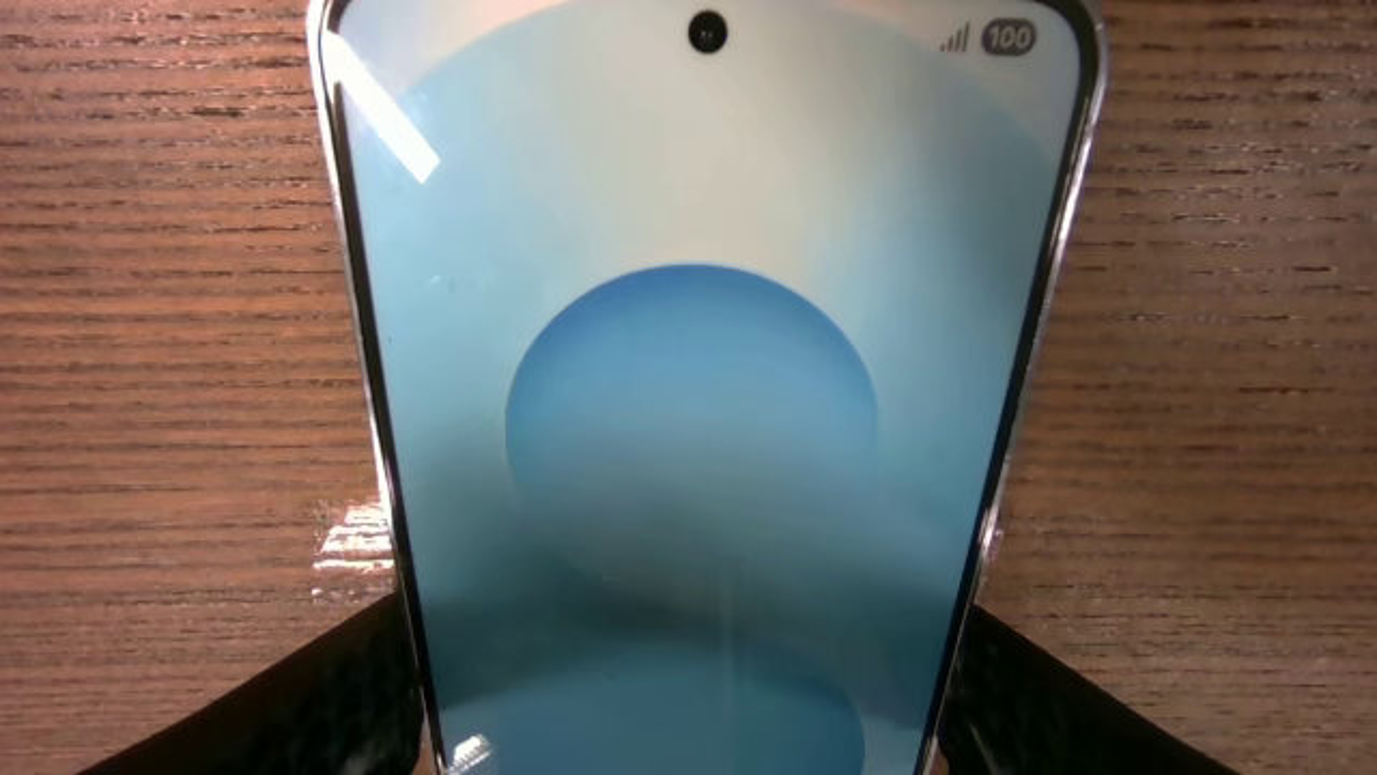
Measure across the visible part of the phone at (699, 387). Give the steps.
Physical size ≈ 6.6 cm
Edge pixels: (368, 387), (1020, 387)
Size in the image = 1020 - 368 = 652 px
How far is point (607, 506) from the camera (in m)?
0.07
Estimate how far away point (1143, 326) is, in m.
0.08
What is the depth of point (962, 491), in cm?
7.5
